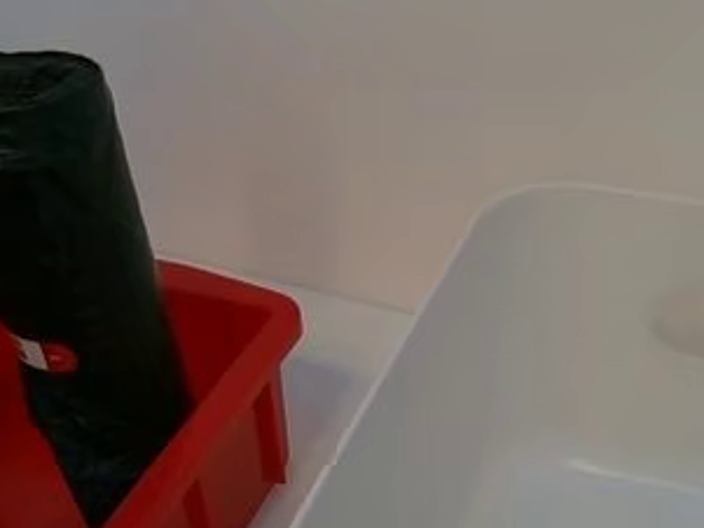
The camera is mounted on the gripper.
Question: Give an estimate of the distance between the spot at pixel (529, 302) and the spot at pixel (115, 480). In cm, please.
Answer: roughly 14.5 centimetres

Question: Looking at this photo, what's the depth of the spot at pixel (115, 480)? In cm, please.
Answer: Depth: 29.5 centimetres.

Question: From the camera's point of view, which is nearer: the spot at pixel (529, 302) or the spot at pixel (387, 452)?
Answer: The spot at pixel (387, 452) is closer.

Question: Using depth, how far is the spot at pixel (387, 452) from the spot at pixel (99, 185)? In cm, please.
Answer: I'd say 10.1 centimetres.

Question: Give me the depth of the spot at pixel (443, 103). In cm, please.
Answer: I'd estimate 37.2 centimetres.

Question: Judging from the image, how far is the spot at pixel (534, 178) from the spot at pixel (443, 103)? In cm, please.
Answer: About 4.7 centimetres, straight-line.

